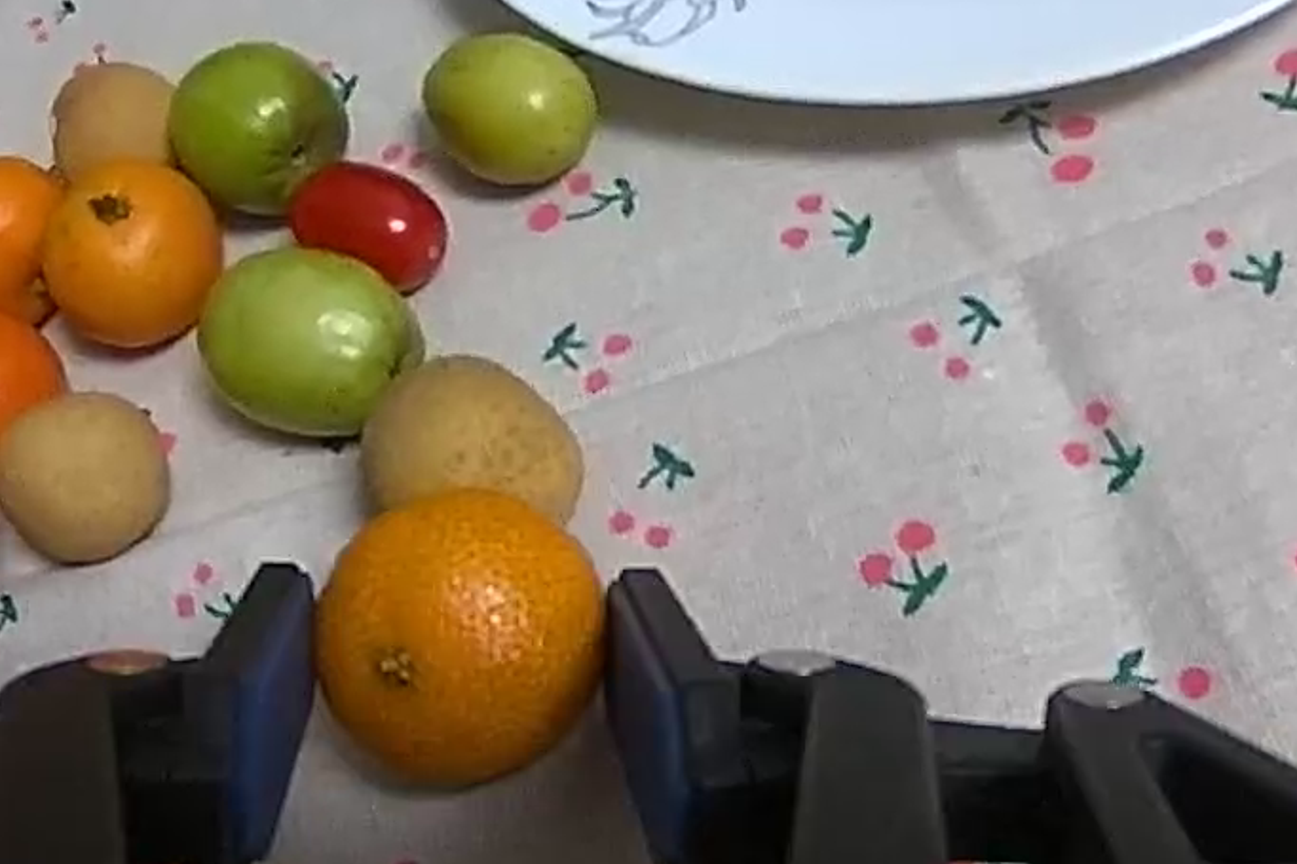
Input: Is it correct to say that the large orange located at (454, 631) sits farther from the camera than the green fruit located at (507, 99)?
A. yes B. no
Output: B
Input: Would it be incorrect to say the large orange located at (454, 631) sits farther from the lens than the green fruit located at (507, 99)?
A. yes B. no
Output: A
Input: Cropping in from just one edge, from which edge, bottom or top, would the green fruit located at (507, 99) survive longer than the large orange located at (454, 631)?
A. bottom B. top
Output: A
